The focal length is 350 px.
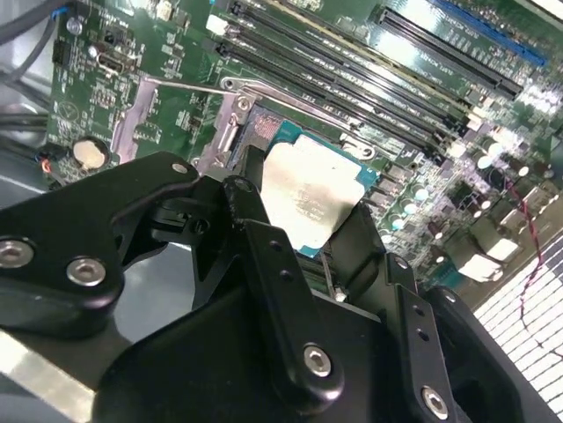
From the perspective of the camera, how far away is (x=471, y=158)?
0.720 feet

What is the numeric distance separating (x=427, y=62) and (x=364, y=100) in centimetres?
3.9

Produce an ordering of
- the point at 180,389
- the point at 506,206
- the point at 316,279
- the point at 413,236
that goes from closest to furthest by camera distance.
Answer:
the point at 180,389 → the point at 506,206 → the point at 413,236 → the point at 316,279

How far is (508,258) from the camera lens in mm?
226

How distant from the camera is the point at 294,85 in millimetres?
199

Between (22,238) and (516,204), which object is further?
(516,204)

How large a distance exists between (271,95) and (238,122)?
2.5cm

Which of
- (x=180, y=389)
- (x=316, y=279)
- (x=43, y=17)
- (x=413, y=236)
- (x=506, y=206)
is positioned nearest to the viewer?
(x=180, y=389)

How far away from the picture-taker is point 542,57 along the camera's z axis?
0.604 feet

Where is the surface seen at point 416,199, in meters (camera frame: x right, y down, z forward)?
(0.092, -0.007, 0.235)

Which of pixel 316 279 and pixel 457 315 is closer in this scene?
pixel 457 315

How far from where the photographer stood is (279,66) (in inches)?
7.64

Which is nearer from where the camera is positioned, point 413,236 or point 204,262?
point 204,262

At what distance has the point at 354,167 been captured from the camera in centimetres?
13.7

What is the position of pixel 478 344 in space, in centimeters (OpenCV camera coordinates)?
(5.5, 3.7, 9.6)

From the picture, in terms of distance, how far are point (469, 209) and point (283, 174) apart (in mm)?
159

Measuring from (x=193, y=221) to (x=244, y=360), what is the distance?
0.051 meters

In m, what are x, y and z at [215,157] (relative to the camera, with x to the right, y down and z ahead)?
(-0.041, -0.033, 0.217)

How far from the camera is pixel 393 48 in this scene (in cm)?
18.8

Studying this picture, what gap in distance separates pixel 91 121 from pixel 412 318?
21.7cm

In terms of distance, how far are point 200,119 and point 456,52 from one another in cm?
14.8

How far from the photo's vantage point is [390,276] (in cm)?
10.9

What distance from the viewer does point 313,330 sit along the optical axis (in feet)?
0.221
